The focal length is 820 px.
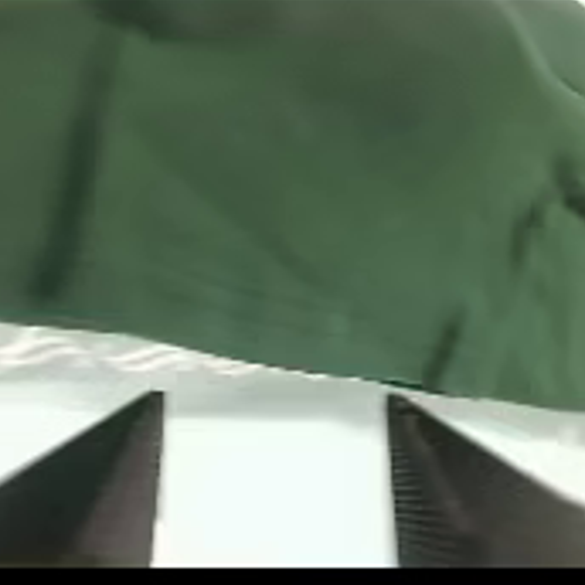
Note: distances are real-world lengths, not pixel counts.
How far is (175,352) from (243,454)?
0.05m

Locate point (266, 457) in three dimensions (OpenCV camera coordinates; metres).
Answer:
(-0.009, 0.058, 0.286)

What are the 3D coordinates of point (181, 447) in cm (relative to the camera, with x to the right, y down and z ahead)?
(-3.6, 5.1, 26.7)

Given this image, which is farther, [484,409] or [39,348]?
[484,409]

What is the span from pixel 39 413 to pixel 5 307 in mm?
34

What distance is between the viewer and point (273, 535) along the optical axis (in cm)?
29.2

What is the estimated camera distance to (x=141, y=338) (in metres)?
0.25

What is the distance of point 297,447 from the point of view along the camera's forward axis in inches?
11.54

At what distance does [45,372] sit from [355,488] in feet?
0.43

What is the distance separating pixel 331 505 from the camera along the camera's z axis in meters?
0.30

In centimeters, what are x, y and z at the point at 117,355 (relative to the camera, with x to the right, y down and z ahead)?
(-5.3, 1.9, 24.9)

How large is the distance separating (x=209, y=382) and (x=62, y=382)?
0.05m

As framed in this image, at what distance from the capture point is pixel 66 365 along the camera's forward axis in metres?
0.24

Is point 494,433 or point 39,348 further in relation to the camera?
point 494,433

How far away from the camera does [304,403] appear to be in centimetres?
29.2

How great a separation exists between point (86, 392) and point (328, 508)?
109 mm

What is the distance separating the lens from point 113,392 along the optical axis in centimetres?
25.0

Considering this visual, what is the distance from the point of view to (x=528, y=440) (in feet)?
1.19

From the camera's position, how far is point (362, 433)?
1.014 ft

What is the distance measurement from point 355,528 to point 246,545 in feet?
0.16
